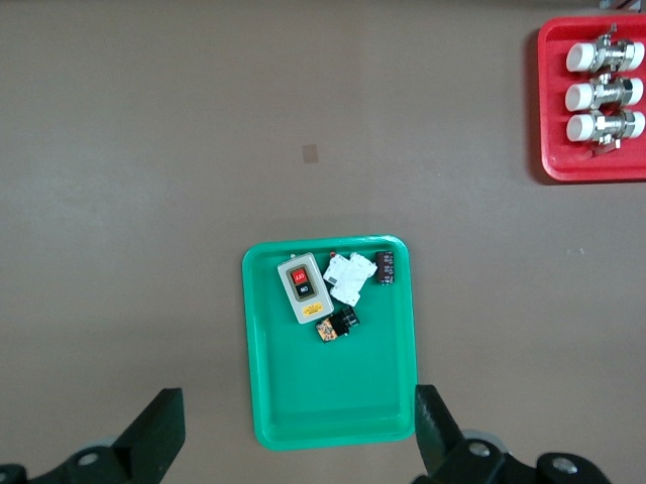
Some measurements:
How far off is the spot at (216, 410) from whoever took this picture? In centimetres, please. 64.1 cm
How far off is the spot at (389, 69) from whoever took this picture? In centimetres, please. 63.7 cm
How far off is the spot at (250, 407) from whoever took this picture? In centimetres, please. 64.2 cm
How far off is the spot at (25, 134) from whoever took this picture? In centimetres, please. 62.1 cm
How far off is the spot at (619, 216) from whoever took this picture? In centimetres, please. 65.5 cm
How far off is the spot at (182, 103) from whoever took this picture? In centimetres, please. 62.7 cm
